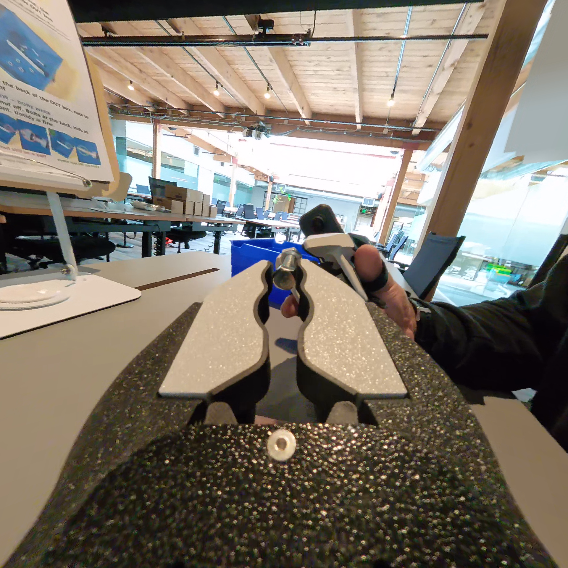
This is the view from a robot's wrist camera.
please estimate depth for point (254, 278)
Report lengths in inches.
4.4 in.

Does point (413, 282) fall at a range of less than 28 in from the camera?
Nope.

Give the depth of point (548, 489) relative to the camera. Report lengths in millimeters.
194 mm.

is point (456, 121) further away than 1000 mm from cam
Yep.

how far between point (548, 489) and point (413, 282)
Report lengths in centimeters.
101.7 cm.

